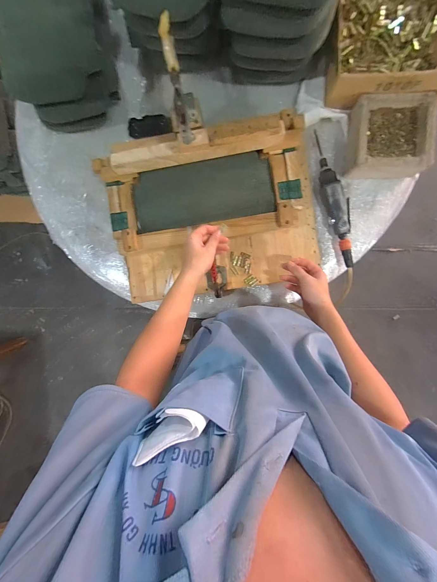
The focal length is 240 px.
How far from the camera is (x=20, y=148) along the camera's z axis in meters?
0.733

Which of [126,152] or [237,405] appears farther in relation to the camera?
[126,152]

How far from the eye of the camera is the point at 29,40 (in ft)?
1.738

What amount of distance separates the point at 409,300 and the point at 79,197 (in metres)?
1.689

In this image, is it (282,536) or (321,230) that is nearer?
(282,536)

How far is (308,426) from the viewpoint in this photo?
0.208 meters

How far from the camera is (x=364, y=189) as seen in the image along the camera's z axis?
2.096ft

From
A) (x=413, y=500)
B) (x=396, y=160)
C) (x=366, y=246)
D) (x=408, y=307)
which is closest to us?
(x=413, y=500)

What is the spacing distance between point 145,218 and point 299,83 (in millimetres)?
546

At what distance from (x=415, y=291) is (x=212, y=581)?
168.0 centimetres

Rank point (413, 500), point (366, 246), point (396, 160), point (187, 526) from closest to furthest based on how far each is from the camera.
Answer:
point (187, 526), point (413, 500), point (396, 160), point (366, 246)

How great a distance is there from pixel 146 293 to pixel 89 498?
55.0cm

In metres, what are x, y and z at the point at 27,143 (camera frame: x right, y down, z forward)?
(-0.580, -0.449, 0.718)

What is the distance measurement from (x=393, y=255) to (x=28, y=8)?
5.454 ft

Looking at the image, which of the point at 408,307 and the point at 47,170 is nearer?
the point at 47,170

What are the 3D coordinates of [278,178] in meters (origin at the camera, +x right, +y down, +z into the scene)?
(0.150, -0.283, 0.593)

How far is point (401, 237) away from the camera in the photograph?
1.430 meters

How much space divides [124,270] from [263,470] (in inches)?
26.05

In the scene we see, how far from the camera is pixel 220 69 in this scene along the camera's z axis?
2.054 feet

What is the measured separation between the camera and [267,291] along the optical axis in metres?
0.671

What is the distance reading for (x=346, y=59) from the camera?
58.3cm

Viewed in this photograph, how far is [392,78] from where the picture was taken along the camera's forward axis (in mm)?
518

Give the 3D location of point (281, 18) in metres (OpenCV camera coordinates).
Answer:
(0.118, -0.506, 0.439)
